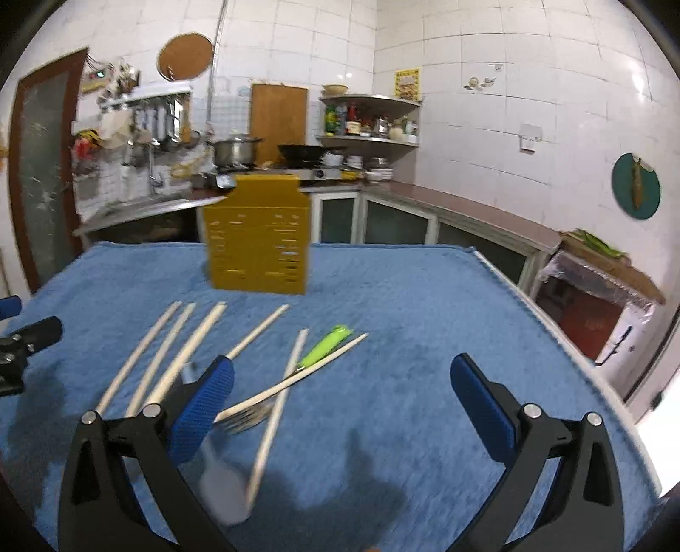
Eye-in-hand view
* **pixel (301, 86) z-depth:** 150.0 cm
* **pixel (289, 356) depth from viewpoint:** 27.0 cm
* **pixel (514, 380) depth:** 24.1 cm
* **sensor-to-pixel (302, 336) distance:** 30.1 cm
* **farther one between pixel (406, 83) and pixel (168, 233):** pixel (406, 83)
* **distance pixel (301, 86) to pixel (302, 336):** 190.0 cm
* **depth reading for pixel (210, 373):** 8.6 cm
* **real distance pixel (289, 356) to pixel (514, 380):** 26.3 cm
